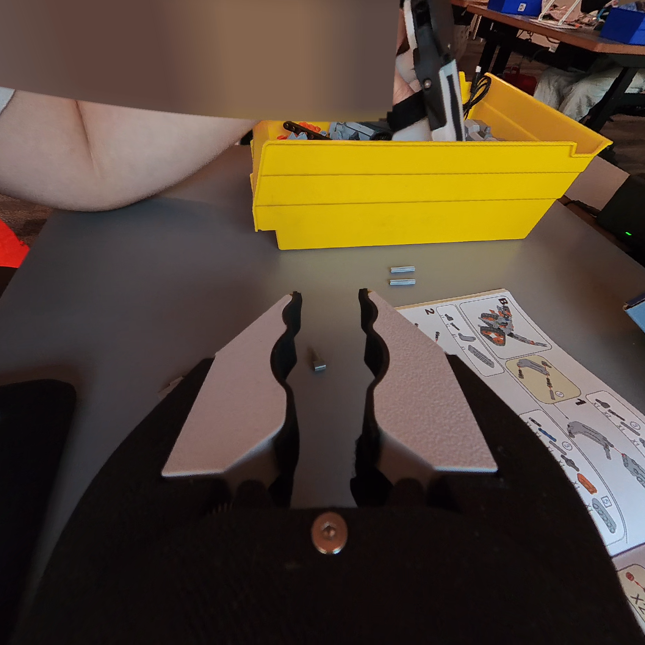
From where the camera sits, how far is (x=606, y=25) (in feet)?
4.588

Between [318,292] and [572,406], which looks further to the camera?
[318,292]

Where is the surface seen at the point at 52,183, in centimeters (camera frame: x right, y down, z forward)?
(-24.4, -12.6, 28.7)

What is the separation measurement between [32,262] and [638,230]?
1.930 feet

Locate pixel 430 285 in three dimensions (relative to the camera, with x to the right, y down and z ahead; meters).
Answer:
(0.099, -0.034, 0.272)

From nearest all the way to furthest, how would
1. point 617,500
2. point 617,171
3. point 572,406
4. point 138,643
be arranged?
1. point 138,643
2. point 617,500
3. point 572,406
4. point 617,171

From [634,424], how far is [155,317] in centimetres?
32.6

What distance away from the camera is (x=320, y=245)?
292mm

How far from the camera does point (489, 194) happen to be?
0.875 feet

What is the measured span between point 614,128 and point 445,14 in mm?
3961

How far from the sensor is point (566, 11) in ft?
5.319

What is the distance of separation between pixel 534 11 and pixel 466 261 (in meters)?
2.684

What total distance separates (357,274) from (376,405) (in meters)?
0.211

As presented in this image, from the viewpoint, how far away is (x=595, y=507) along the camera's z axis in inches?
5.87

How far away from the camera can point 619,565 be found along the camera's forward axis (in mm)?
143

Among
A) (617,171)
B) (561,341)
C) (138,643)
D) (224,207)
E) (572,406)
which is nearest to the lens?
(138,643)

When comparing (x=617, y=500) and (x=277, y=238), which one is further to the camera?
(x=277, y=238)

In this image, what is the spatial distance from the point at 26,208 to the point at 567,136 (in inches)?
81.73

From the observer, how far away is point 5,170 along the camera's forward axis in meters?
0.266

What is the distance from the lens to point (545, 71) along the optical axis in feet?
6.153

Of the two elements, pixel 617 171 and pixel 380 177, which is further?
pixel 617 171

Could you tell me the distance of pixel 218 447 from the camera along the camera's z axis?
0.069m

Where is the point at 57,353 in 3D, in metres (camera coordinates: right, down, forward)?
(-0.177, 0.021, 0.213)
